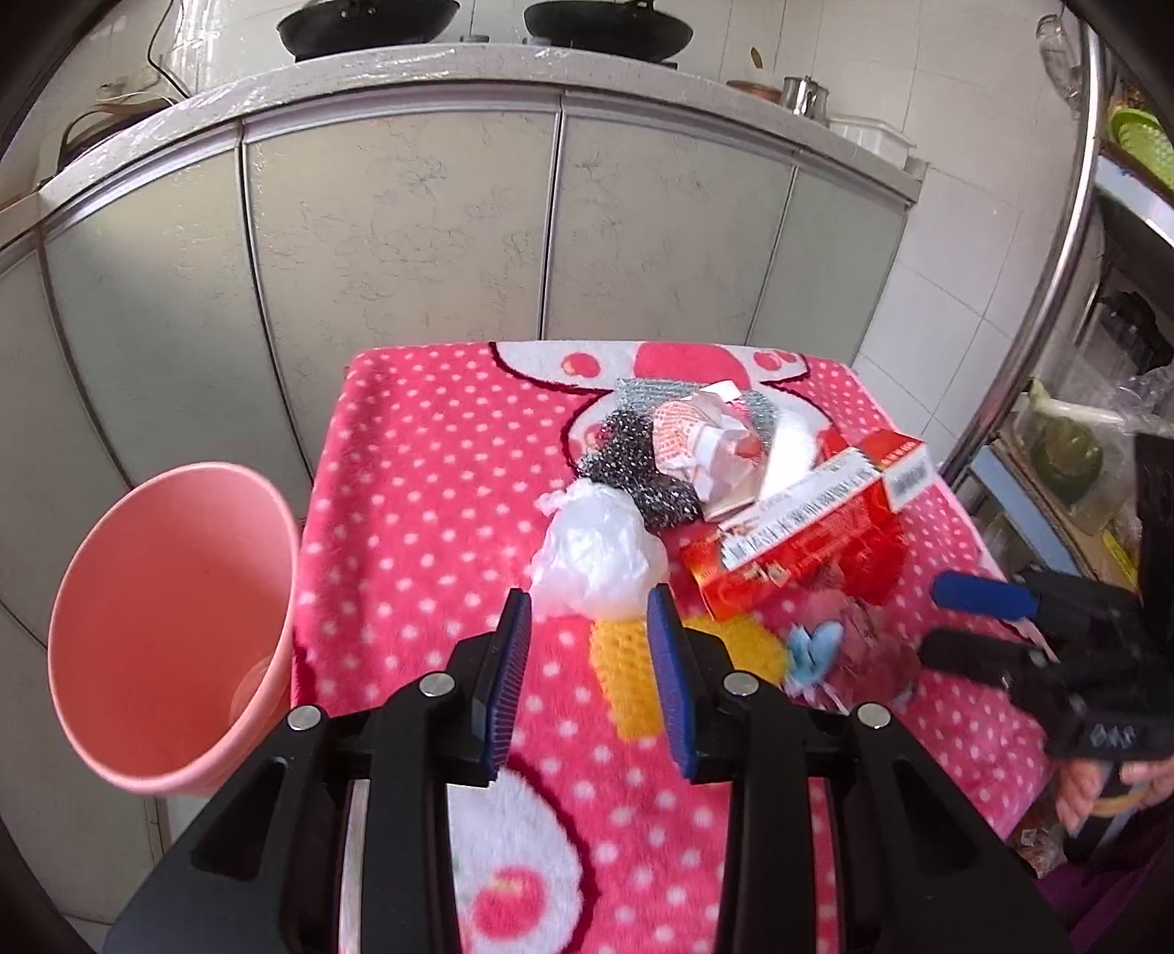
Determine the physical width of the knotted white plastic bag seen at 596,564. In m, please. 0.051m
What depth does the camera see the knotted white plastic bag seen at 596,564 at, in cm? 16.7cm
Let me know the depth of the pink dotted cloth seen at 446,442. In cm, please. 26.9cm
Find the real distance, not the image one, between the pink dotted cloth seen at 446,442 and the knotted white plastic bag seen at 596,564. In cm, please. 14.8cm
